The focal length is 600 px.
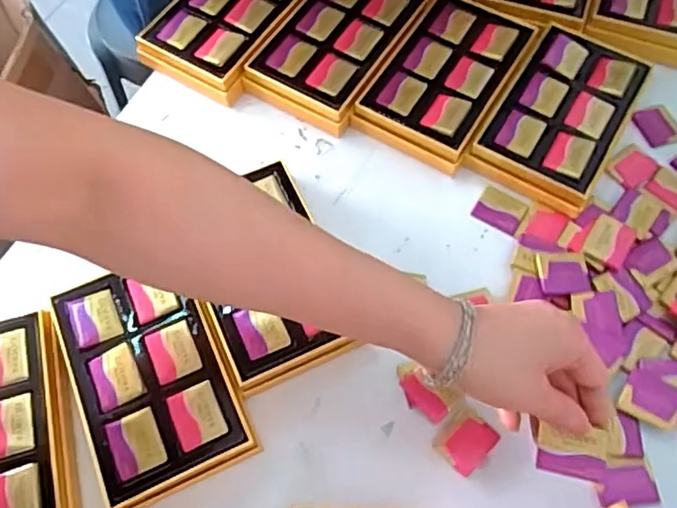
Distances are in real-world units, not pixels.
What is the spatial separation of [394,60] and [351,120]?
6.8 centimetres

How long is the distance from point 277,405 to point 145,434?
9.6 centimetres

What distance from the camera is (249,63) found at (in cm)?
54.5

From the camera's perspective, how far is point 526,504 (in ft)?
1.34

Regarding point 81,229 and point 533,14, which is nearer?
point 81,229

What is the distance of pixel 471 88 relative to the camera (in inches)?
20.87

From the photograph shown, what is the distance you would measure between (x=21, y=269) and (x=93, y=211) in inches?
10.29

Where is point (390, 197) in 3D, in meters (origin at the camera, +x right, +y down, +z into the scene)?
(0.044, -0.048, 0.513)

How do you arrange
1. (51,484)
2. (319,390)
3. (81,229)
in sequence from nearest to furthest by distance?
(81,229)
(51,484)
(319,390)

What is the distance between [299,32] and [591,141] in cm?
27.9

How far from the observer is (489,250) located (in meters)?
0.49

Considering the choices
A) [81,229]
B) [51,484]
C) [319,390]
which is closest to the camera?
[81,229]

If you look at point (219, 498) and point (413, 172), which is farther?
point (413, 172)

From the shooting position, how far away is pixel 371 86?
20.99 inches

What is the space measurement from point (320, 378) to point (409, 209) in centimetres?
16.0

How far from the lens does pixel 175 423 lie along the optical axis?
40.7 cm

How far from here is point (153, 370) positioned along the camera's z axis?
16.75 inches

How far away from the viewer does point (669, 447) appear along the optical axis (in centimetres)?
42.7

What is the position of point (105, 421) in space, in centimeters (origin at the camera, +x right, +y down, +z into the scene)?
(-15.9, 11.4, 41.0)

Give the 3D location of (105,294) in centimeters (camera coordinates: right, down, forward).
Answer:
(-17.4, 3.0, 44.7)

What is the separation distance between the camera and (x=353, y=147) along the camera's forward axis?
0.54 m

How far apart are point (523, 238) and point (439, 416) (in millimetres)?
161

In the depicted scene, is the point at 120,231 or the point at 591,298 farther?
the point at 591,298
